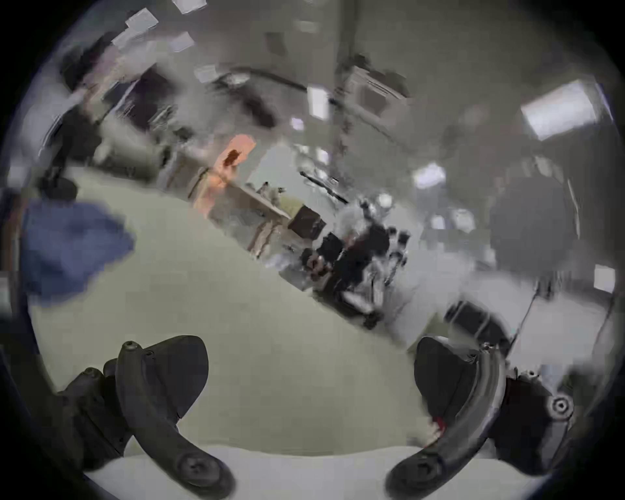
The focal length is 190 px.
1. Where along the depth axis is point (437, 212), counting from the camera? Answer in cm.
Its depth is about 591.3 centimeters.
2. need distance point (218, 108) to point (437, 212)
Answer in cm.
Approximately 959.9 centimeters.
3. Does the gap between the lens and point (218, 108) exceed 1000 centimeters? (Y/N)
N.
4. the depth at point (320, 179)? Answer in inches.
309.6 inches, roughly.
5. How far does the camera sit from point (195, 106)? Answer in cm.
It's roughly 452.8 centimeters from the lens.
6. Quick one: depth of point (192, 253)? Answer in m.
The depth is 0.678 meters.
